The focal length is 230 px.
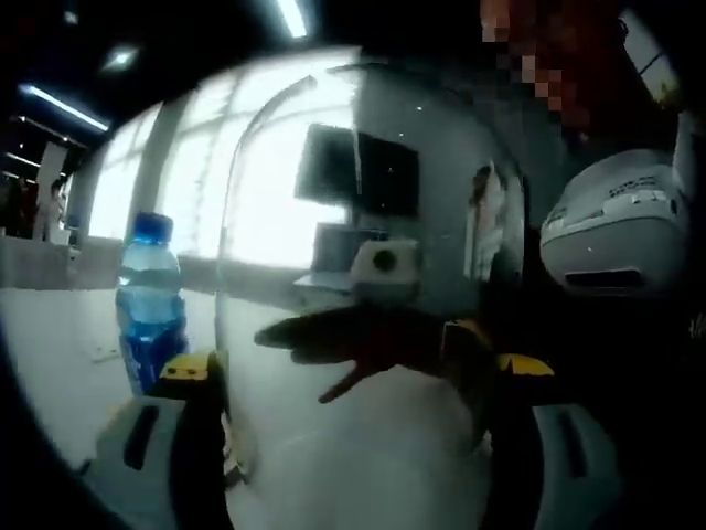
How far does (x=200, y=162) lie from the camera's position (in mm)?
1485

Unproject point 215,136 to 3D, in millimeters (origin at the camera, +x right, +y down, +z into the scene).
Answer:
(-1203, -1010, 1494)

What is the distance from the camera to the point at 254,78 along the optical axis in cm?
152.0

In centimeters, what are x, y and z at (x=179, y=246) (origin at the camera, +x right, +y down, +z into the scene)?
(-142.1, -7.9, 144.2)

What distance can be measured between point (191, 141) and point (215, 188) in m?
0.717

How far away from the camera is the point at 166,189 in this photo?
1.510m

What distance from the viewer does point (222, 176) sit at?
1444 millimetres

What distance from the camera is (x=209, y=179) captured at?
1.458 meters

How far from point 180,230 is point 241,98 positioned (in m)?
1.241

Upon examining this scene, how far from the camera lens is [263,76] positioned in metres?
1.511

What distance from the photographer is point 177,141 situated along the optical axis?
1551 millimetres

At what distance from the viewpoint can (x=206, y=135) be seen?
4.947 ft

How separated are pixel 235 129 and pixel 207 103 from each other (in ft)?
2.320

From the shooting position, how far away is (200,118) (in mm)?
1543

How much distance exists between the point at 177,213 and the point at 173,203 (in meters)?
0.121

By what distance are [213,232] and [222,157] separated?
1.968 feet

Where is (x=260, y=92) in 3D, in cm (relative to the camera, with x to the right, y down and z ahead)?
(-83.4, -139.8, 148.9)
